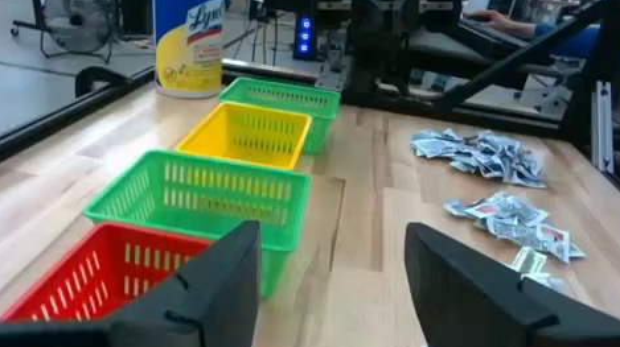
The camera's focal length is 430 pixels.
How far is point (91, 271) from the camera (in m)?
0.266
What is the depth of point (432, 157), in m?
0.483
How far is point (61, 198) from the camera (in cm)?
37.2
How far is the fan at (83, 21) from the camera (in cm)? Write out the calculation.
True size ≈ 49.8 cm
Edge pixels: (45, 21), (109, 21)
Apparent size = 109 − 45 = 64 px
Depth = focal length × true size ÷ apparent size = 430 × 49.8 ÷ 64 = 334.6 cm
